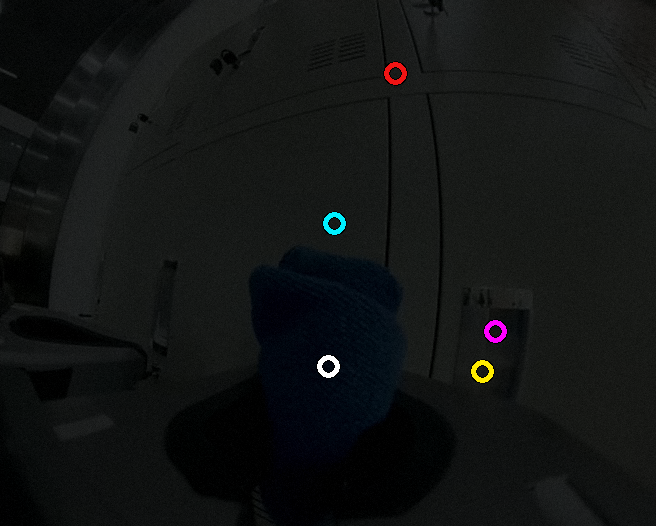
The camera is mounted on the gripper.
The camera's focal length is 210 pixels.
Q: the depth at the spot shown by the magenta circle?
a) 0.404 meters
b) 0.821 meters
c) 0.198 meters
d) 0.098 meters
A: d
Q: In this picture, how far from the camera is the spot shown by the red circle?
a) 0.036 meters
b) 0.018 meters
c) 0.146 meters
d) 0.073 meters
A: c
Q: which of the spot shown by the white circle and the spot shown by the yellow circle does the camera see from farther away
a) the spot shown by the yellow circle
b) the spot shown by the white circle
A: a
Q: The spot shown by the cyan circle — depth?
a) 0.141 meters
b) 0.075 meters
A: a
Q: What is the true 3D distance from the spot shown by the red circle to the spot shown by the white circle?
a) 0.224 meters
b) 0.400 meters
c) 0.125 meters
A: a
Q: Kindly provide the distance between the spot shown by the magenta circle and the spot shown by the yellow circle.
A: 0.023 meters
